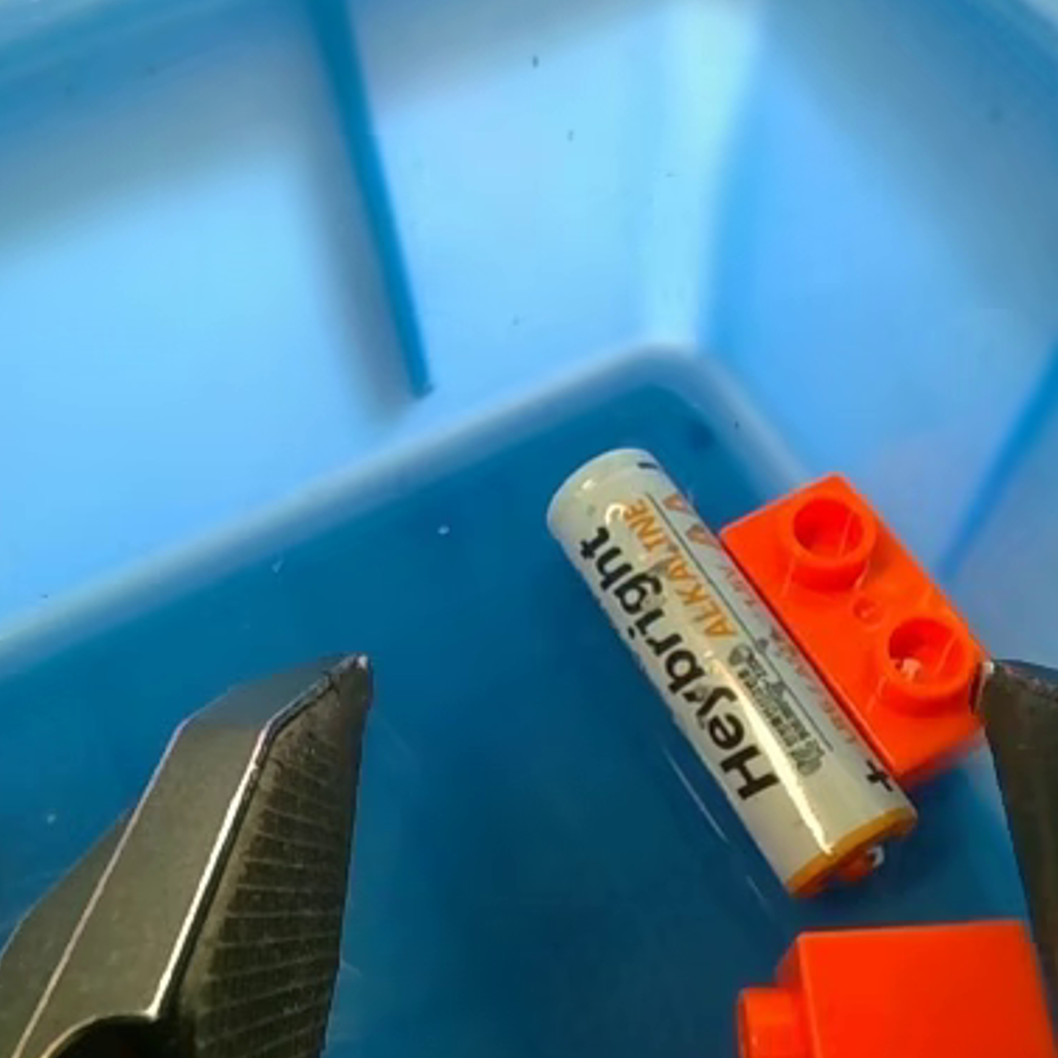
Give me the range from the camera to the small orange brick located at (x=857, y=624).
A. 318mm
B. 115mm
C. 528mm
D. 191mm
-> B
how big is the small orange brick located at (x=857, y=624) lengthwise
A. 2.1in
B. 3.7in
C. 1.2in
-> C
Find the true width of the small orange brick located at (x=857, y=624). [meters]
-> 0.015m
